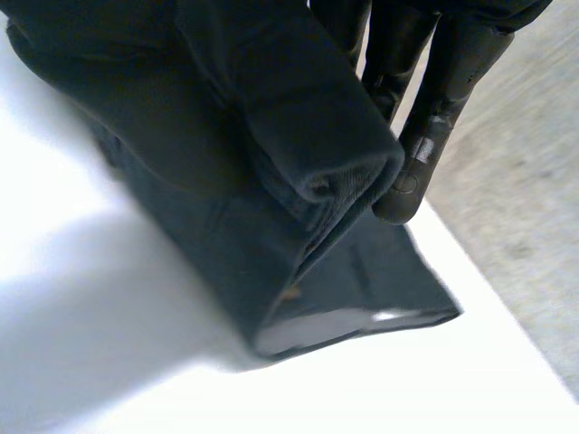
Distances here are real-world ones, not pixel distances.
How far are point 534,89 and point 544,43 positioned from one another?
66 millimetres

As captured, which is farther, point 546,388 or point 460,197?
point 460,197

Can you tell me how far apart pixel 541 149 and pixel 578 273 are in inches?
7.51

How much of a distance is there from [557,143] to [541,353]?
32.1 centimetres

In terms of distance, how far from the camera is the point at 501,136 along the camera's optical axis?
0.569 metres

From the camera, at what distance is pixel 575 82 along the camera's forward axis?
0.511m

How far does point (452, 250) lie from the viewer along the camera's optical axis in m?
0.561

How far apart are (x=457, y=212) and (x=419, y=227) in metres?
0.138

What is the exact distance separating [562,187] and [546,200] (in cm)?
2.6

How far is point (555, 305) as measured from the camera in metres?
0.533

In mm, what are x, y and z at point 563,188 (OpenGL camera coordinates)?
(411, 38, -524)

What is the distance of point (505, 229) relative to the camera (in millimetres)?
570

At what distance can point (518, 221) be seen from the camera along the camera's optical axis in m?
0.558

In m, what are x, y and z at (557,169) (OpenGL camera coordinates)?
(0.405, 0.067, -0.527)

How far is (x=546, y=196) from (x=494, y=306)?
0.606 feet

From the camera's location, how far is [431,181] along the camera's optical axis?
635mm

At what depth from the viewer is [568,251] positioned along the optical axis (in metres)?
0.522

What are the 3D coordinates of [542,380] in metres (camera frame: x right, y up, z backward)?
(0.346, -0.224, -0.476)

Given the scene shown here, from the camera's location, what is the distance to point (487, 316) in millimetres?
483
